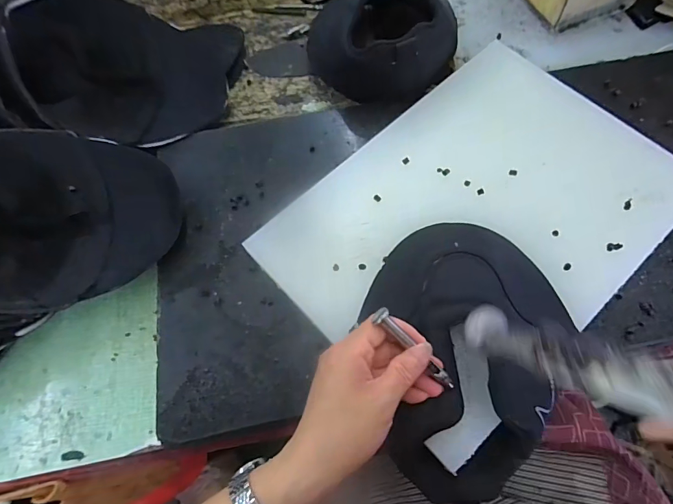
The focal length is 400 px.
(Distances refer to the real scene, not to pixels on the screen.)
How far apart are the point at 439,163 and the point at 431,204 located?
1.69 inches

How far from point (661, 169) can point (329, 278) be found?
0.31 metres

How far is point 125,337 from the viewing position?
0.40m

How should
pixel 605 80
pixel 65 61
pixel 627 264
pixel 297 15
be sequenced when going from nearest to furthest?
pixel 627 264, pixel 605 80, pixel 65 61, pixel 297 15

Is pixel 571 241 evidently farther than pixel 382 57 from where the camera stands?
No

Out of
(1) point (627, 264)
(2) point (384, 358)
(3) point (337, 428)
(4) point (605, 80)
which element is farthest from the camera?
(4) point (605, 80)

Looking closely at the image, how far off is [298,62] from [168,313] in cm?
34.2

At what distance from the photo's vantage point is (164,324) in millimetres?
365

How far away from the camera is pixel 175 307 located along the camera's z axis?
369mm

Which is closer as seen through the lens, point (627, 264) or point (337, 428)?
point (337, 428)

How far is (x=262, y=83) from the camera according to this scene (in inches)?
20.11

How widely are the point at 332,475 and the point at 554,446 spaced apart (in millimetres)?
288

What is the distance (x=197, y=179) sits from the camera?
421mm

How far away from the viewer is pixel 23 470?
1.176 ft

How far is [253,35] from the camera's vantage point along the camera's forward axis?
1.790 ft

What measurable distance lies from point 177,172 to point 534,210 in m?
0.35

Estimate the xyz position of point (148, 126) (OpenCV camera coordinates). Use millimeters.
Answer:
(-200, -133, 443)

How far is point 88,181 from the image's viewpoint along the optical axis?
1.301 feet

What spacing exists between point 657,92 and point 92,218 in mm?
593

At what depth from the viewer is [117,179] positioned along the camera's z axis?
39.5cm

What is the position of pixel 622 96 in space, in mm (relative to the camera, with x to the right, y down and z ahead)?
(305, -166, 413)

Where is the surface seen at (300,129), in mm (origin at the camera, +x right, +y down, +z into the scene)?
(-37, -129, 430)

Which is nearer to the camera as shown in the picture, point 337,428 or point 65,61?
point 337,428
